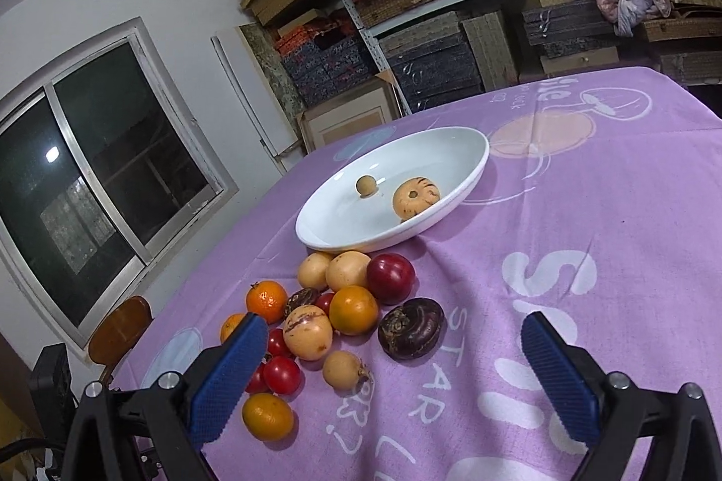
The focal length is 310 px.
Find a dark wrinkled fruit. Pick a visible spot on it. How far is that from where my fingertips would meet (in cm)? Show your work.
Where the fingertips would meet: at (396, 315), depth ≈ 12.9 cm
Dark wrinkled fruit: at (411, 328), depth ≈ 19.6 cm
Ahead = object depth - fingertip depth = 19.6 - 12.9 = 6.7 cm
Right of the fingertips ≈ 1.1 cm
Down from the fingertips ≈ 2.8 cm
Total distance = √(ahead² + right² + down²) = √(6.7² + 1.1² + 2.8²) = 7.3 cm
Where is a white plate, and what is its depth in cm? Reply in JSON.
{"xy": [335, 221], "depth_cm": 40.6}
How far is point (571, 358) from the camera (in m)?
0.073
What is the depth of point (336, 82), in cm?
158.0
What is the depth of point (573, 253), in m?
0.205
